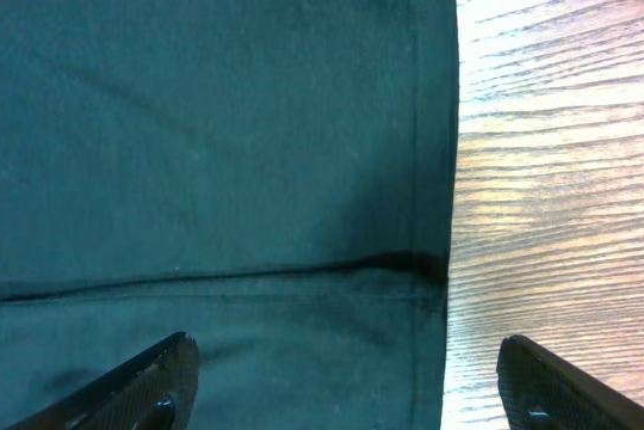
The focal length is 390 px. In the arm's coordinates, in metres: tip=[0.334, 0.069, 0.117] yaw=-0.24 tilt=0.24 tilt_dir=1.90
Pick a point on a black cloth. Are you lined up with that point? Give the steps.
Black cloth: at (214, 137)
Going straight down, the gripper lands at: (376, 228)
Gap right in the picture ~ -0.090 m
Gap up in the picture ~ 0.047 m
Picture right, in the arm's axes = (cos(yaw), sin(yaw)) = (cos(-0.24), sin(-0.24)) = (0.971, -0.238)
Picture up, in the arm's axes = (-sin(yaw), cos(yaw)) = (0.238, 0.971)
Move = gap right * picture right + gap up * picture up = -0.090 * (0.971, -0.238) + 0.047 * (0.238, 0.971) = (-0.076, 0.067) m
Goal = tip + move = (0.334, 0.069) + (-0.076, 0.067) = (0.258, 0.136) m
Distance to move = sqrt((-0.076)**2 + 0.067**2) = 0.101 m
Lined up (within 0.02 m)? 0.101 >= 0.02, so no
